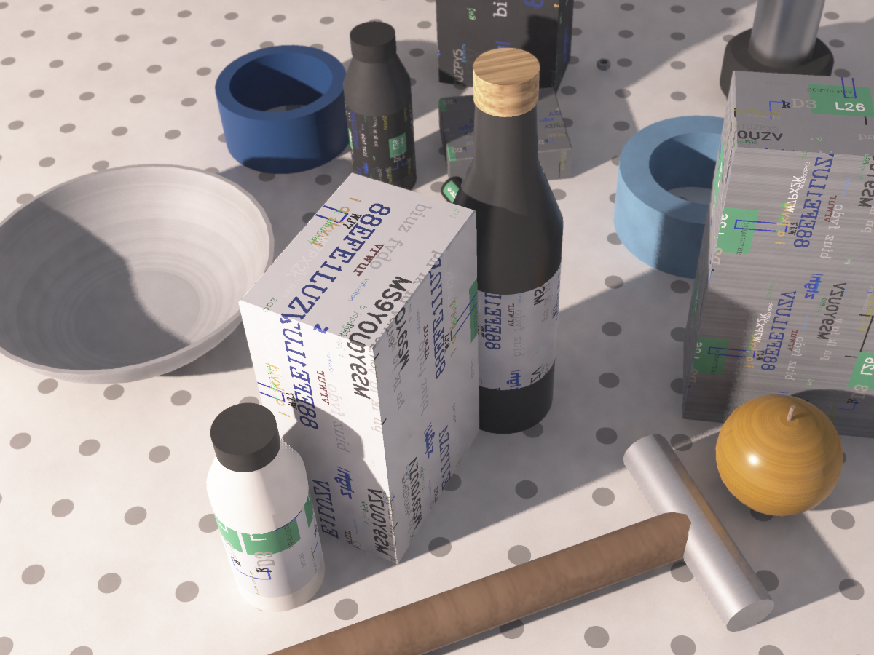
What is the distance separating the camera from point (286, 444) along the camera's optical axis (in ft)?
1.74

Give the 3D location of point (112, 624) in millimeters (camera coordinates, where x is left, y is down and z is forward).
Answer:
(167, 153, 577)

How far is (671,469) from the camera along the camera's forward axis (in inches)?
23.58

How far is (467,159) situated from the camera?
78.8cm

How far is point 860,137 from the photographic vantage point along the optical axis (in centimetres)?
51.3

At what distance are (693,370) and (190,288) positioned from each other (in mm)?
332

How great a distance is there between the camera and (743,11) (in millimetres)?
957

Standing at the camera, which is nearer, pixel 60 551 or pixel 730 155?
pixel 730 155

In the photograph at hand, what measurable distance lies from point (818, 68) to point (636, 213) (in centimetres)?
22.1

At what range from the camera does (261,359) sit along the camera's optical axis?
51.9cm

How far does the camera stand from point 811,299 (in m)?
0.57

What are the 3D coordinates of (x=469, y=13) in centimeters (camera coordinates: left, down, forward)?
(-2.4, -23.7, 84.5)

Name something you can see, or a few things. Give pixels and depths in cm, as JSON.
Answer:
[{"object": "hammer", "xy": [577, 572], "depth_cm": 56.1}]

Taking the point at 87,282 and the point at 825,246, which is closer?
the point at 825,246

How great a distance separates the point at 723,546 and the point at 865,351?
13.0cm

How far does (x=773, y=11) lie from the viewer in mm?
808

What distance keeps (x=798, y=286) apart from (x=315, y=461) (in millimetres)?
259

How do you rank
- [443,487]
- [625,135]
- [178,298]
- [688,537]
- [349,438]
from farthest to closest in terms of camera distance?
[625,135], [178,298], [443,487], [688,537], [349,438]
